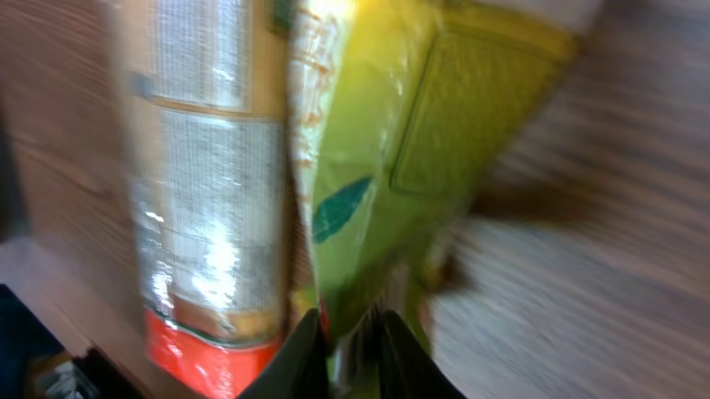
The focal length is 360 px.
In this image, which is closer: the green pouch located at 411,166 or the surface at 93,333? green pouch located at 411,166
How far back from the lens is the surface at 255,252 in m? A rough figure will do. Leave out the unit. 0.14
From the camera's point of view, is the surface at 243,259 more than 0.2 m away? no
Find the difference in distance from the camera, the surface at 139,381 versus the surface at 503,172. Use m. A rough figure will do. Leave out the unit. 0.20
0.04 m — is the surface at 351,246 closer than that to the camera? no
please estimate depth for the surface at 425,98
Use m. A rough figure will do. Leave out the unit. 0.07
